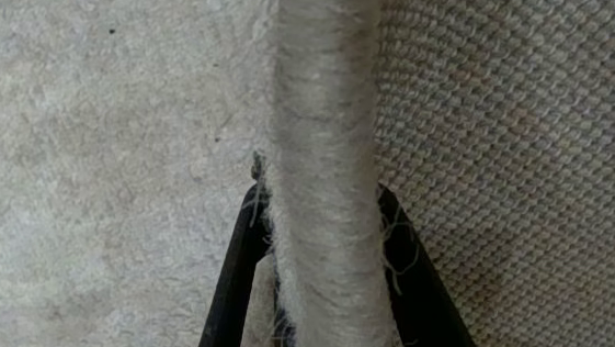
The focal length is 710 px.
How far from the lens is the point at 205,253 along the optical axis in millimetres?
301

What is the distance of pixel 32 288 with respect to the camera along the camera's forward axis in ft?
1.050

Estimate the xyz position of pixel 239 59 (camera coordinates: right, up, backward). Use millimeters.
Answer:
(-23, 39, -255)

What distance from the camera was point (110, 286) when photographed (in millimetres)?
315

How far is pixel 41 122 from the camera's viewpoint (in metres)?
0.271

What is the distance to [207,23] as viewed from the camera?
0.247 m

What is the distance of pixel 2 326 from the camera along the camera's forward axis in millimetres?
335

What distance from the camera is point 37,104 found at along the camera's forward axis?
26.7cm

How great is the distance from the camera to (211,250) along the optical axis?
300mm

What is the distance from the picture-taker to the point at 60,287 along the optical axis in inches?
12.51
